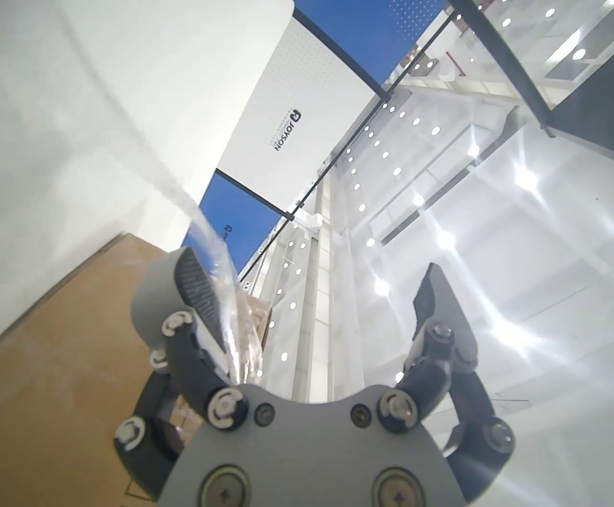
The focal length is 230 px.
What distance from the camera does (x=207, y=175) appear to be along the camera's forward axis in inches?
14.96

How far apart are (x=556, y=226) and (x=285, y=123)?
4.35m

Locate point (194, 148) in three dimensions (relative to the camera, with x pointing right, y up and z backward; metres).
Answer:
(-0.140, 0.124, -0.266)

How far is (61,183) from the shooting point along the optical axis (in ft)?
0.38

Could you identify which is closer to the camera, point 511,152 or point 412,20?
point 412,20

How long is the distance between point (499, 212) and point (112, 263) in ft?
17.79

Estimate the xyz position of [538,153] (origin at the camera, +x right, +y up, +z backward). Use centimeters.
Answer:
(410.5, 181.3, -386.4)

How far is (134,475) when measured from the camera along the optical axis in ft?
0.18

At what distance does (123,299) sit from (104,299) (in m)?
0.01

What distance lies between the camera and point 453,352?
0.07 m

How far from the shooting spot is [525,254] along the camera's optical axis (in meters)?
3.60

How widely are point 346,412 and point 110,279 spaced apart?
206 mm

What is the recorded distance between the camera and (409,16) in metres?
1.56

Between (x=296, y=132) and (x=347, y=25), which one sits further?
(x=296, y=132)

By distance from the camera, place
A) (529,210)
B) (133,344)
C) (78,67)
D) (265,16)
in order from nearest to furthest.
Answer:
1. (78,67)
2. (133,344)
3. (265,16)
4. (529,210)

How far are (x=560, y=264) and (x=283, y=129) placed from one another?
4.33 metres

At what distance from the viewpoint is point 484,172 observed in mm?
4608

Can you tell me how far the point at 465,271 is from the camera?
4.29 metres

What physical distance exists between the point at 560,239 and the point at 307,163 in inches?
159.14

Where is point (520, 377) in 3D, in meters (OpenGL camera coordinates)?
(3.028, -1.815, -3.125)

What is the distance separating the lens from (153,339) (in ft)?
0.26

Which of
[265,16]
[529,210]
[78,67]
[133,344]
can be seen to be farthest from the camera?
[529,210]

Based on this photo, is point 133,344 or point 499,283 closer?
point 133,344
